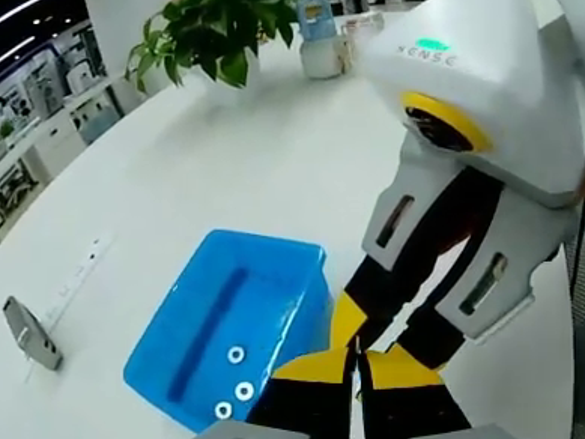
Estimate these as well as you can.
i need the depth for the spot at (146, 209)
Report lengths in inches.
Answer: I'd say 18.9 inches.
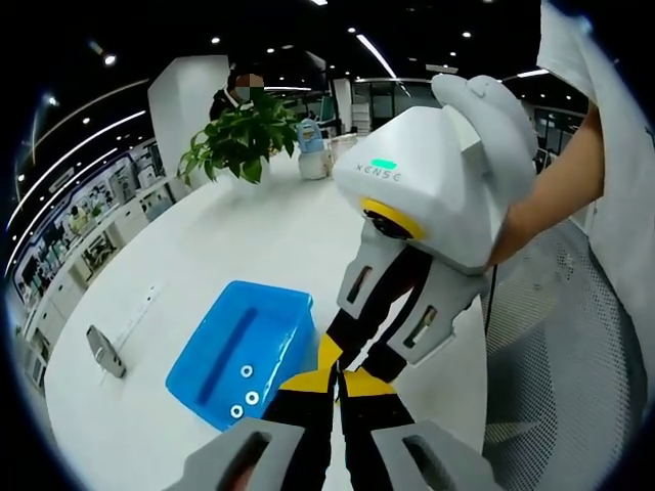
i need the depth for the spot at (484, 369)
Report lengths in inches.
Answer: I'd say 7.4 inches.
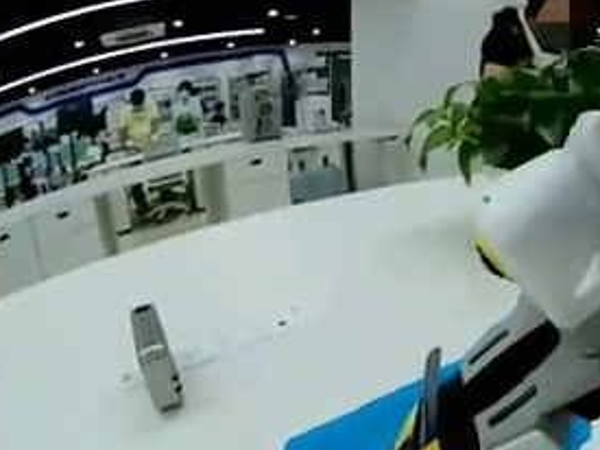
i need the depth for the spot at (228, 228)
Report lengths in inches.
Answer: I'd say 40.5 inches.
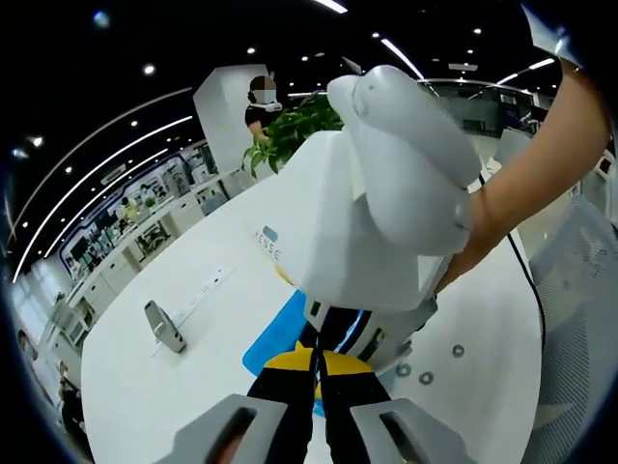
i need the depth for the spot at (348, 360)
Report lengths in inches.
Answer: I'd say 3.8 inches.
